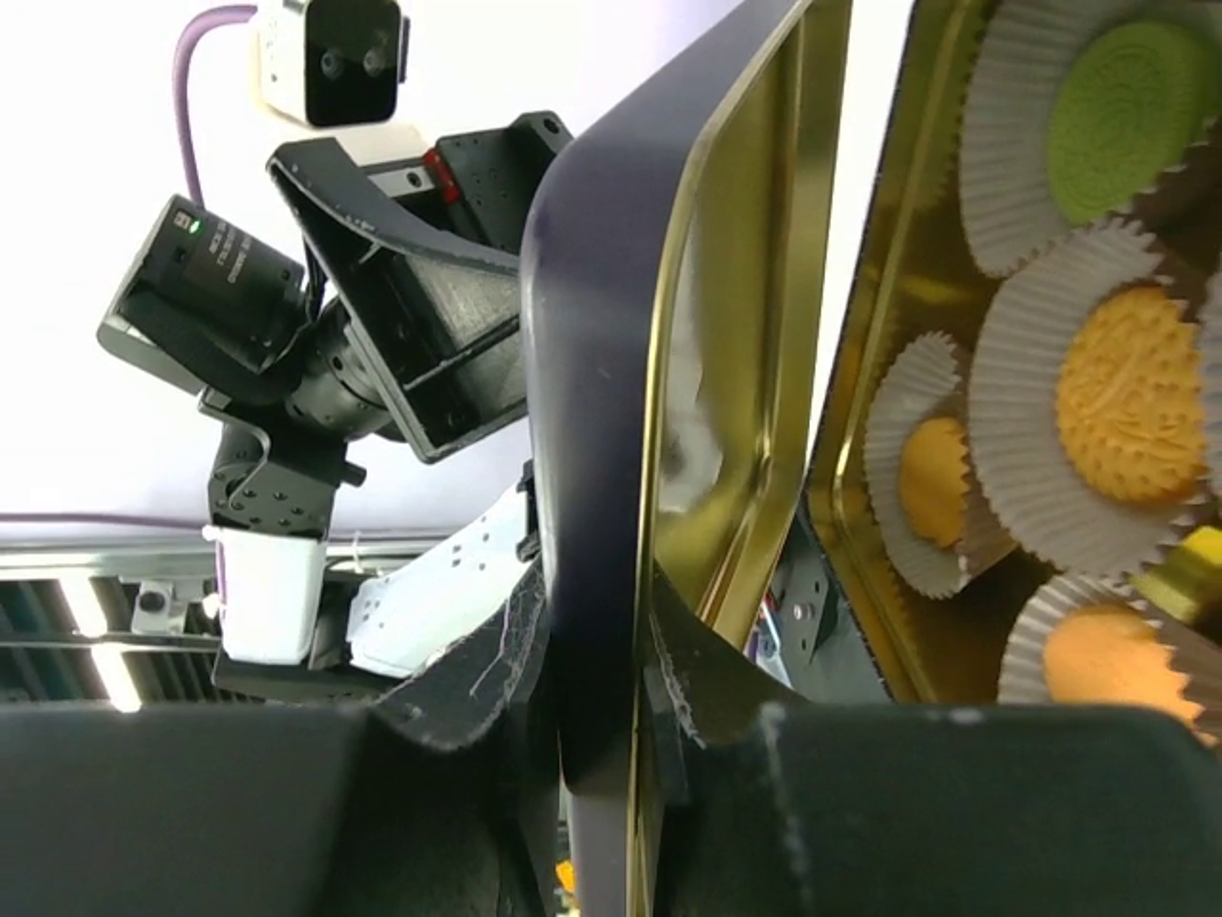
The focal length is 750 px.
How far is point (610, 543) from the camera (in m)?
0.084
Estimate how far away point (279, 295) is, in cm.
30.2
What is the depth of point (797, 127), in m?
0.203
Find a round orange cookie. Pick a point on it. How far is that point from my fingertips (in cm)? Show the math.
Where the fingertips would meet: pixel (597, 564), depth ≈ 14.9 cm
Round orange cookie: pixel (1131, 415), depth ≈ 16.3 cm
Ahead = object depth − fingertip depth = 16.3 − 14.9 = 1.4 cm
Right of the fingertips ≈ 11.7 cm
Down from the fingertips ≈ -3.1 cm
Straight-line distance = √(ahead² + right² + down²) = √(1.4² + 11.7² + (-3.1)²) = 12.2 cm
